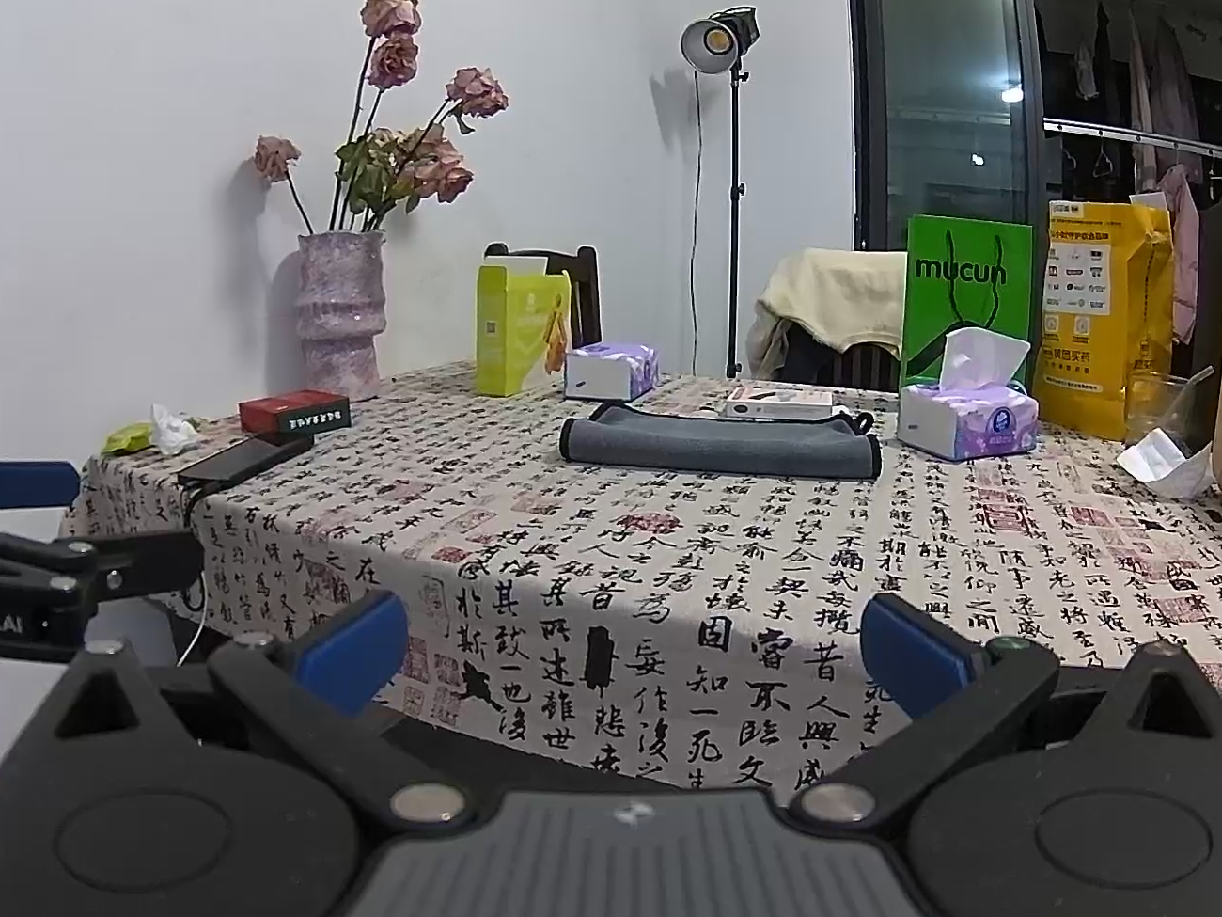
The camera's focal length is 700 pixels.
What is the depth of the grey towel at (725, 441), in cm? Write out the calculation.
Physical size ≈ 29.5 cm
Endpoints: (560, 435), (878, 447)
Size in the image = sqrt((878 - 560)^2 + (447 - 435)^2) = 318 px
Depth = focal length * physical size / size in the image = 700 * 29.5 / 318 = 64.9 cm
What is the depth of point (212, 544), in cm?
53.8
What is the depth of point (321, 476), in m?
0.601
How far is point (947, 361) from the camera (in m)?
0.690
